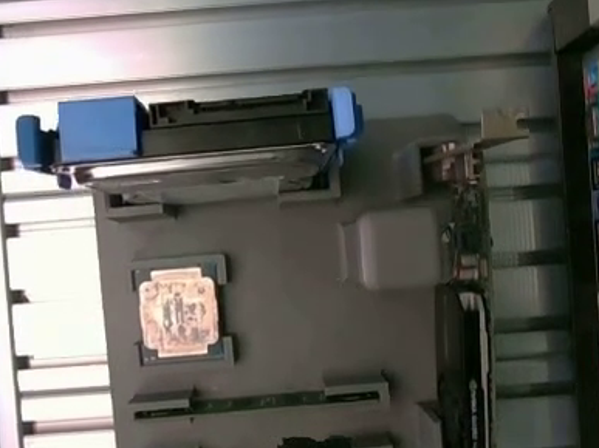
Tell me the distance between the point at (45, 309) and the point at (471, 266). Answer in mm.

244 mm

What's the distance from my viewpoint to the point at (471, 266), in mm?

292 mm

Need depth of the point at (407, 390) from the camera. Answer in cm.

35.2 cm

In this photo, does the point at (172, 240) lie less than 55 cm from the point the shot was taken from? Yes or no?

yes

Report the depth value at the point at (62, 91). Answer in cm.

36.4 cm

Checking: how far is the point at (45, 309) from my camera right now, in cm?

35.7 cm

